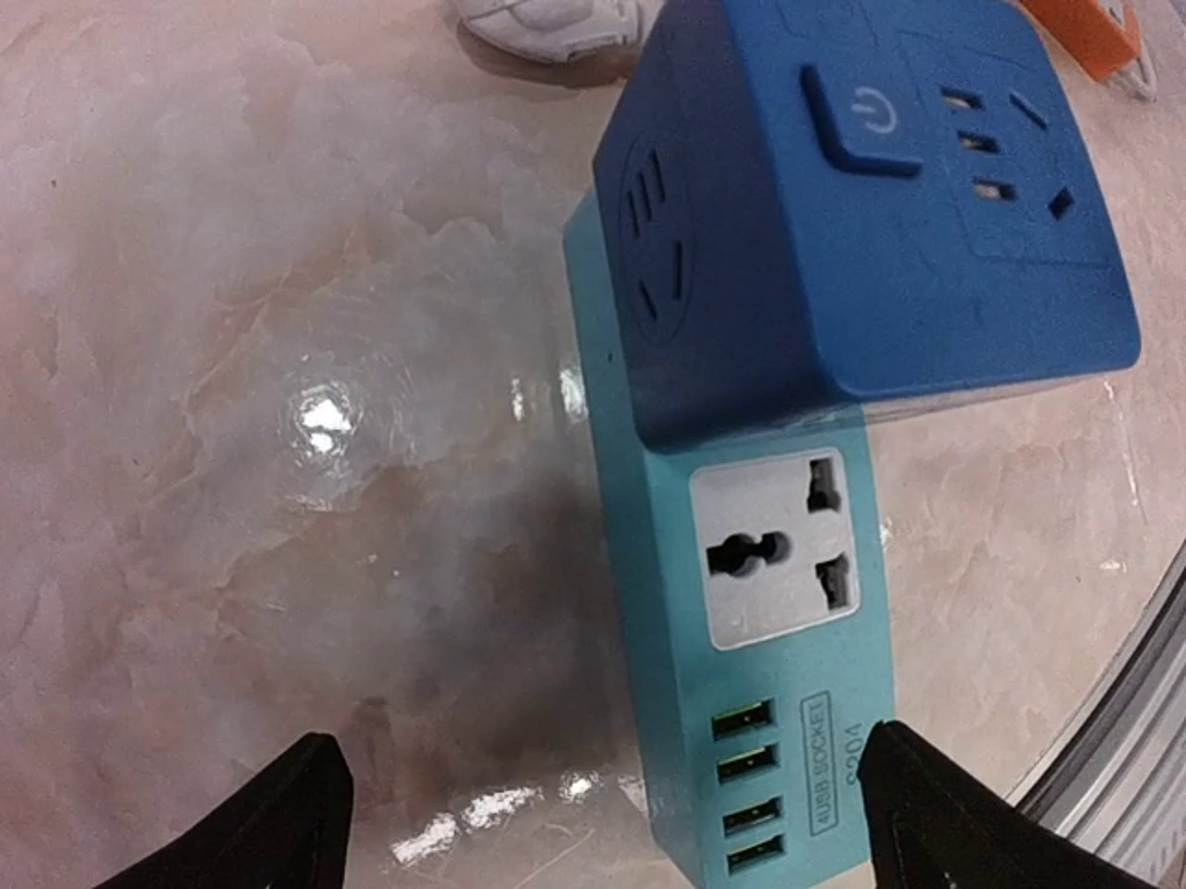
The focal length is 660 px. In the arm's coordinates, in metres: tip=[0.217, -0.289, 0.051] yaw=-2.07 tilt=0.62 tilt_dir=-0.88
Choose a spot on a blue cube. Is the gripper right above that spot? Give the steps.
Blue cube: at (871, 206)
Going straight down, the gripper lands at: (552, 702)
Error right in the image ≈ 0.016 m
Error up in the image ≈ 0.069 m
Image right, in the arm's axes = (cos(yaw), sin(yaw)) = (cos(-2.07), sin(-2.07)) = (-0.479, -0.878)
Image up, in the arm's axes = (-sin(yaw), cos(yaw)) = (0.878, -0.479)
Move = error right × image right + error up × image up = 0.016 × (-0.479, -0.878) + 0.069 × (0.878, -0.479) = (0.053, -0.047) m
New position = tip + move = (0.217, -0.289) + (0.053, -0.047) = (0.270, -0.336) m
Length of the move = √(0.053² + (-0.047)²) = 0.071 m
Lined up (within 0.02 m)? 0.071 ≥ 0.02, so no
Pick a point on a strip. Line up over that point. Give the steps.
Strip: at (769, 743)
Going straight down, the gripper lands at: (552, 702)
Error right in the image ≈ 0.037 m
Error up in the image ≈ -0.005 m
Image right, in the arm's axes = (cos(yaw), sin(yaw)) = (cos(-2.07), sin(-2.07)) = (-0.479, -0.878)
Image up, in the arm's axes = (-sin(yaw), cos(yaw)) = (0.878, -0.479)
Move = error right × image right + error up × image up = 0.037 × (-0.479, -0.878) + (-0.005) × (0.878, -0.479) = (-0.022, -0.030) m
New position = tip + move = (0.217, -0.289) + (-0.022, -0.030) = (0.195, -0.319) m
Length of the move = √((-0.022)² + (-0.030)²) = 0.037 m
Lined up to begin with (within 0.02 m)? 0.037 ≥ 0.02, so no
